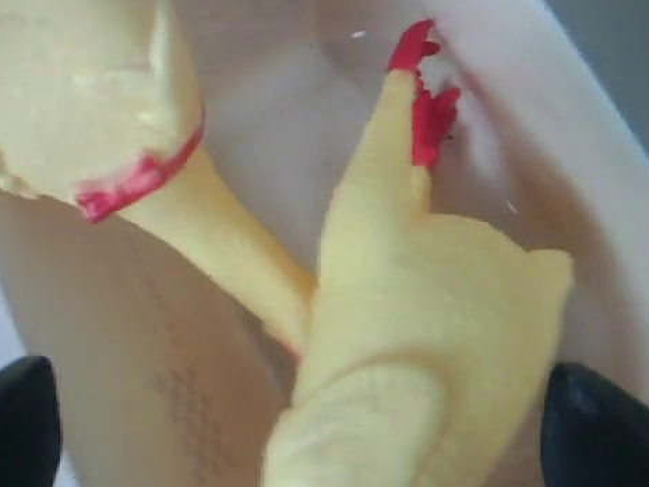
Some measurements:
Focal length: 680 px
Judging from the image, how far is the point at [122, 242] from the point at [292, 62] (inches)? 5.1in
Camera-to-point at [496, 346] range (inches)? 7.6in
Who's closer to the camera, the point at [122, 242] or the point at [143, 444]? The point at [143, 444]
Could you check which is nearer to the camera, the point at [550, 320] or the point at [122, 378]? The point at [550, 320]
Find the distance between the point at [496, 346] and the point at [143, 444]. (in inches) 4.9in
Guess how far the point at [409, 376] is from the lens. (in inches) 7.1in
